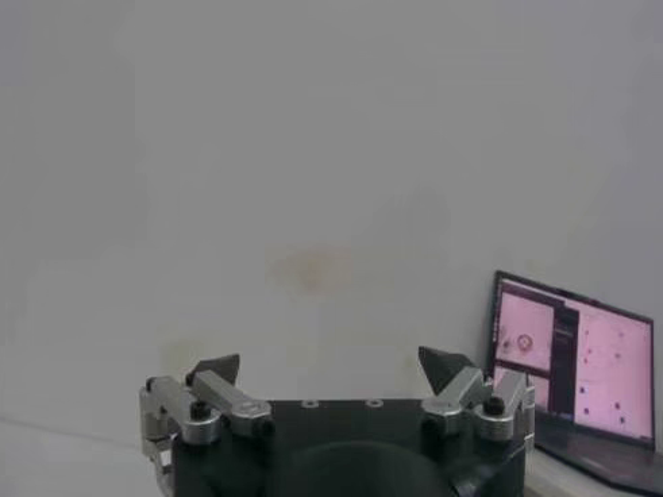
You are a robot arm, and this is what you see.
(1) Where along the depth axis is the spot at pixel 629,64, counting from the camera?
A: 0.62 m B: 0.95 m C: 0.40 m
Solution: B
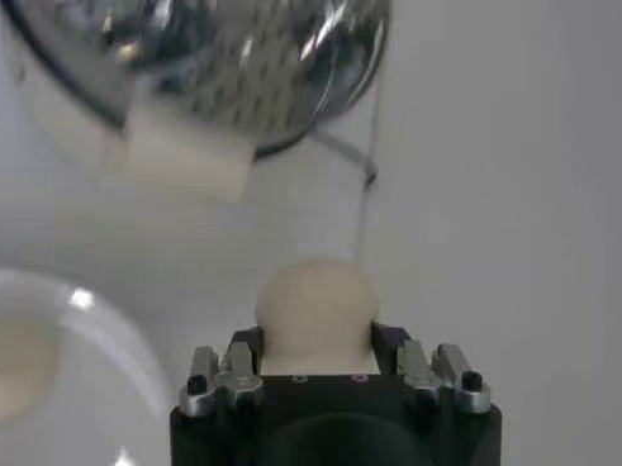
(2) Where along the depth axis is the spot at pixel 131,158, counting from the camera?
A: 0.38 m B: 0.26 m C: 0.56 m
Solution: B
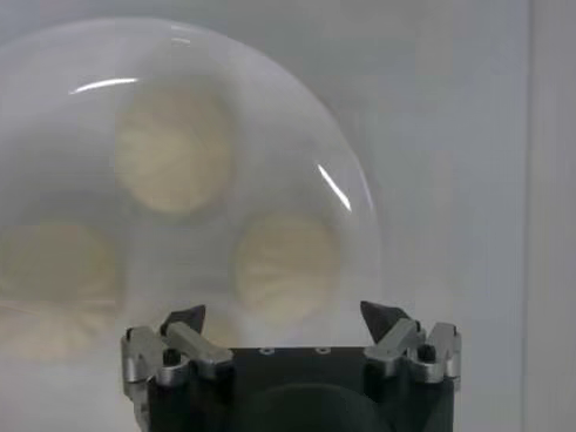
(3) Where along the depth axis is the spot at pixel 238,243, counting from the camera?
A: 0.19 m B: 0.28 m C: 0.13 m
Solution: B
